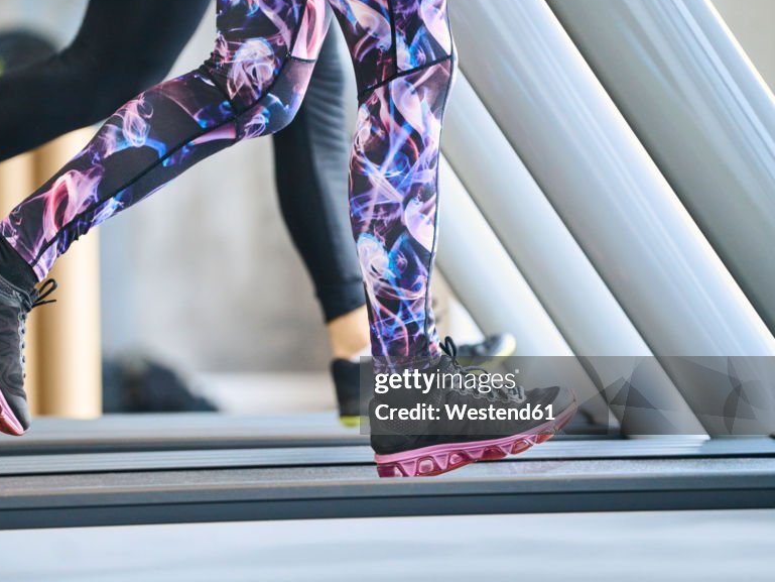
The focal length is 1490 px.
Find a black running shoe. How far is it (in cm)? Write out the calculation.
Location: (469, 432)
Edges: (374, 448), (573, 400)
Span in pixels = √((573 - 374)² + (448 - 400)²) = 205 px
Physical span ≈ 25.9 cm
Distance from the camera = focal length · physical span / span in pixels = 1490 · 25.9 / 205 = 188.2 cm
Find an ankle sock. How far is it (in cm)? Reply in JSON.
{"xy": [10, 262], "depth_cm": 184.3}
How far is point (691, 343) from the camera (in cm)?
212.3
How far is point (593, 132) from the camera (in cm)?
218.5
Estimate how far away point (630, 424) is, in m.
2.420
